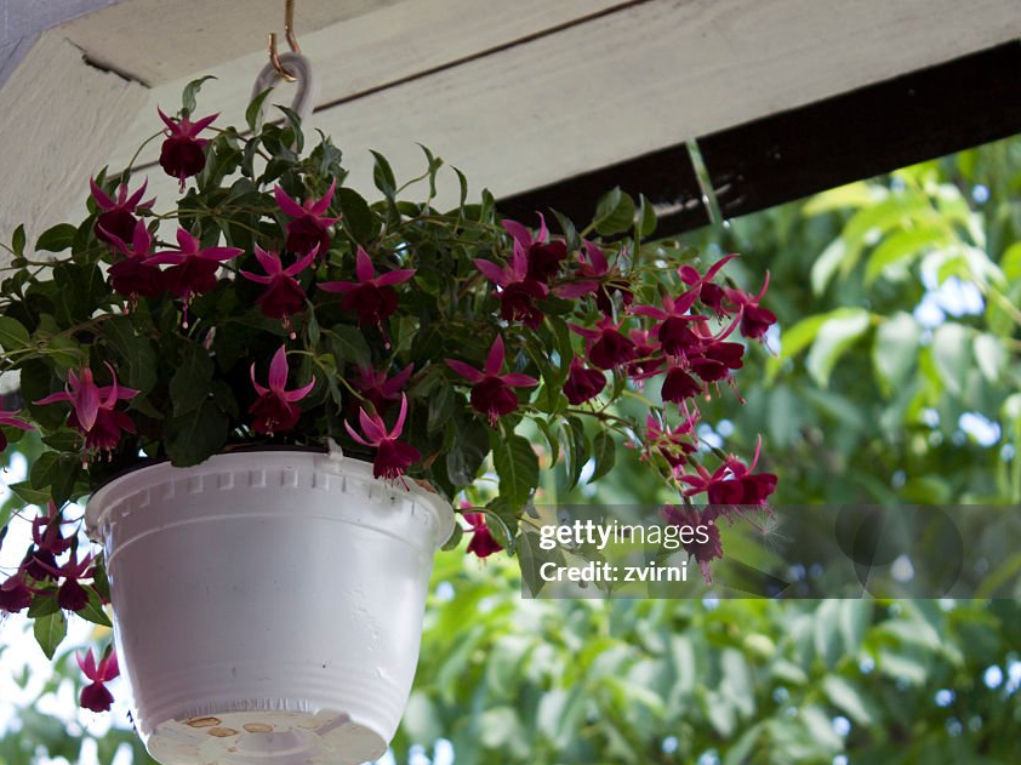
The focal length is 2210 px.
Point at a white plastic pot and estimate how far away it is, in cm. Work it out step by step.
Location: (267, 607)
Endpoints: (188, 468), (357, 764)
Size in pixels = √((357 − 188)² + (764 − 468)²) = 341 px
True size ≈ 20.2 cm
Distance from the camera = focal length × true size / size in pixels = 2210 × 20.2 / 341 = 130.9 cm
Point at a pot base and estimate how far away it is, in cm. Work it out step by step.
Location: (264, 743)
Endpoints: (146, 743), (387, 743)
Size in pixels = 387 − 146 = 241 px
True size ≈ 14.7 cm
Distance from the camera = focal length × true size / size in pixels = 2210 × 14.7 / 241 = 134.8 cm
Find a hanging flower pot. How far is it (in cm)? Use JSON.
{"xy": [306, 377], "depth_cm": 129.3}
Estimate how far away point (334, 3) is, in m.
1.497
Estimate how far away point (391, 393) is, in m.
1.317
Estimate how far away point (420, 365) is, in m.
1.360
